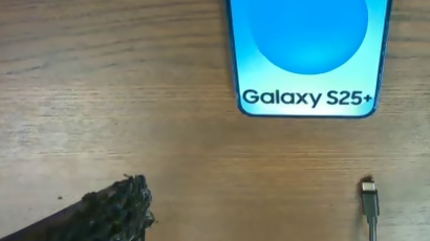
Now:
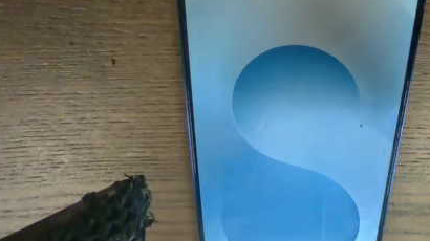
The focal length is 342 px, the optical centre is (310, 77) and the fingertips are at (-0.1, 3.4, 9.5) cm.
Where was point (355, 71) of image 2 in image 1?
out of view
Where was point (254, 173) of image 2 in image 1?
out of view
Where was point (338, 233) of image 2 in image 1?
[348, 29]
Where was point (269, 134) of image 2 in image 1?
out of view
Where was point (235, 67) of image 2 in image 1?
out of view
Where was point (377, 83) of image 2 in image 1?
out of view
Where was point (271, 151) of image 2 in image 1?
out of view
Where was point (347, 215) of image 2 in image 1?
[355, 11]
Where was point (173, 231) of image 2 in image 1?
[206, 43]
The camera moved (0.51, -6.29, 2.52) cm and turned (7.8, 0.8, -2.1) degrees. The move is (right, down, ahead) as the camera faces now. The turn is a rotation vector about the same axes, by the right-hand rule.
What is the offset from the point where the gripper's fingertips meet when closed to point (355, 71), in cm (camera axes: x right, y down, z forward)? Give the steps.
Same point in image 1: out of view, so can't triangulate
Depth by eye ≈ 11.3 cm
Right of the camera = (x - centre x) * depth / focal length = (355 - 310) * 11.3 / 342 = 1.5 cm
Down from the camera = (y - centre y) * depth / focal length = (71 - 77) * 11.3 / 342 = -0.2 cm
From the fingertips = (right, down, depth) - fingertips = (1.5, -0.2, 11.3) - (-0.1, 3.4, 9.5) = (1.6, -3.6, 1.8) cm
If I closed now, would that point be between the fingertips? no
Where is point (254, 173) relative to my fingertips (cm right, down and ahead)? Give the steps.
Same point in image 1: out of view, so can't triangulate
Depth by eye ≈ 12.8 cm
Right of the camera = (x - centre x) * depth / focal length = (254 - 310) * 12.8 / 342 = -2.1 cm
Down from the camera = (y - centre y) * depth / focal length = (173 - 77) * 12.8 / 342 = 3.6 cm
From the fingertips = (right, down, depth) - fingertips = (-2.1, 3.6, 12.8) - (-0.1, 3.4, 9.5) = (-2.0, 0.2, 3.3) cm
If I closed now, would that point be between the fingertips? no
